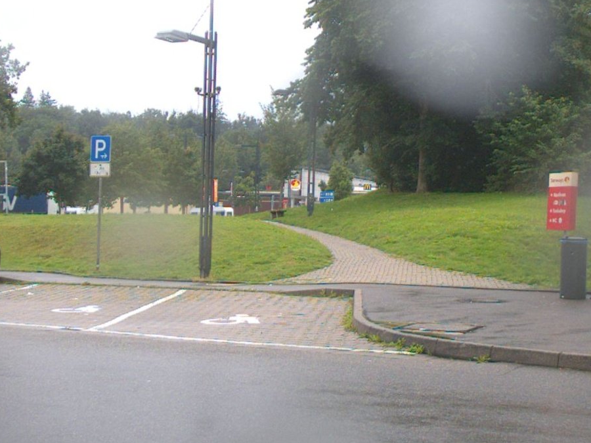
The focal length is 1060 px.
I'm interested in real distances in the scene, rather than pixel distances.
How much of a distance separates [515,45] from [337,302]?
3573 cm

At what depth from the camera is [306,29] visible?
1811 inches

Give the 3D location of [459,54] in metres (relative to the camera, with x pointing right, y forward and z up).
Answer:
(6.39, 41.09, 6.16)

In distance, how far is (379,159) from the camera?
5413cm

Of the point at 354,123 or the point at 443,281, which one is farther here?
the point at 354,123

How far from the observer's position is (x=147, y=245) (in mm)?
27935

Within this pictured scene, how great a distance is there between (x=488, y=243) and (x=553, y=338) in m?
16.6

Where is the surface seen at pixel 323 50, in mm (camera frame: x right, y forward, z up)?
(1165, 44696, 6891)

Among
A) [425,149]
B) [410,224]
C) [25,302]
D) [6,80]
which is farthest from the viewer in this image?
[6,80]

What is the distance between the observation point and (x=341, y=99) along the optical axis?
157 ft

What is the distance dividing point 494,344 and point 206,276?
41.3 ft

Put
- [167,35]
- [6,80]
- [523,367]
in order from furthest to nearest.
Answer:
[6,80] > [167,35] > [523,367]

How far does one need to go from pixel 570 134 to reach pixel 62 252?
813 inches

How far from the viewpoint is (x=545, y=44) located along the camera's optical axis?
45796 millimetres

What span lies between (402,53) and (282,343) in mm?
33743

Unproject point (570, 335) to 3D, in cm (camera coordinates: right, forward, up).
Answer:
(316, 1218, -125)

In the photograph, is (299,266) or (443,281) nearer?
(443,281)

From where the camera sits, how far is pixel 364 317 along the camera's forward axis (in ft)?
46.3

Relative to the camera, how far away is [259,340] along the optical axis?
43.6ft

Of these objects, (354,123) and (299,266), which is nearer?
(299,266)

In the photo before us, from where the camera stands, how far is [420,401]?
8.78 meters

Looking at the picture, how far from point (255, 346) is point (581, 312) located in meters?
4.98

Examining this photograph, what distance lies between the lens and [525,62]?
45800mm
